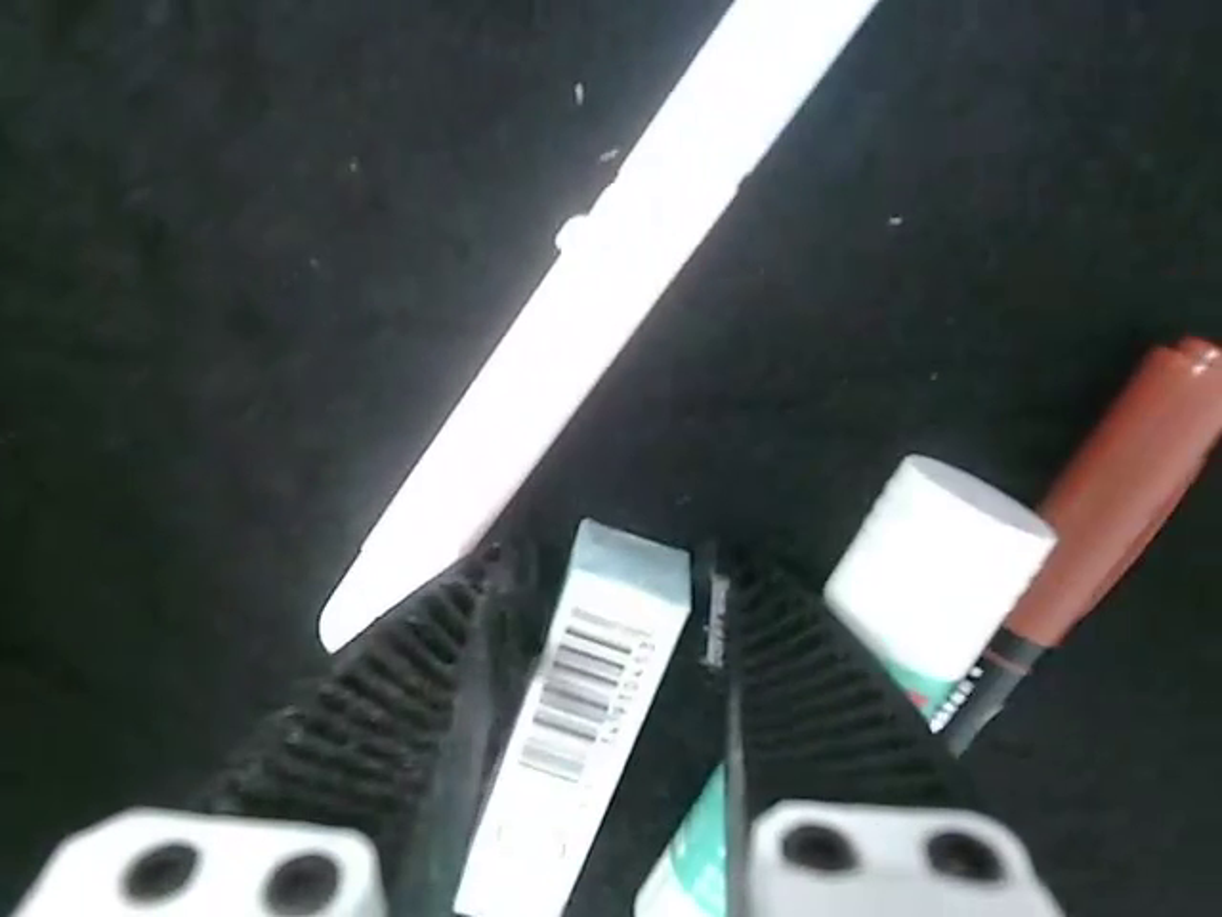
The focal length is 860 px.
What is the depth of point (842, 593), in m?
0.11
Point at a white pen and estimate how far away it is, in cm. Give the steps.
Position in the image: (611, 289)
Edges: (543, 281), (625, 343)
Apparent size = √((625 − 543)² + (343 − 281)²) = 103 px
True size ≈ 1.3 cm
Depth = focal length × true size / apparent size = 860 × 1.3 / 103 = 10.9 cm
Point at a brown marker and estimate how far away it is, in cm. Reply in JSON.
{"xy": [1117, 469], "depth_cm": 10.5}
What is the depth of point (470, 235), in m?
0.10
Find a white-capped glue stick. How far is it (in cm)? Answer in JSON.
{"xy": [934, 558], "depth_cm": 10.0}
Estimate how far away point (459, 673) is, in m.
0.10
